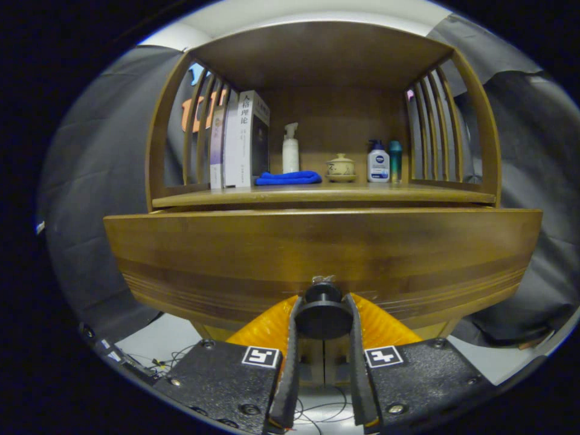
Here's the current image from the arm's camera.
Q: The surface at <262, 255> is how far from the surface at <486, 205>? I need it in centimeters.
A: 30.8 cm
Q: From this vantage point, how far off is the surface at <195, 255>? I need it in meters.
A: 0.141 m
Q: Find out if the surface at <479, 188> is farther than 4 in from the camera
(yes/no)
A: yes
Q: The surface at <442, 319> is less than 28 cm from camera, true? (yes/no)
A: yes
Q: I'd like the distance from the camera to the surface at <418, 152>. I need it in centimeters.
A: 43.1 cm
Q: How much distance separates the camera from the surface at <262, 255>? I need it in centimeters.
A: 13.1 cm
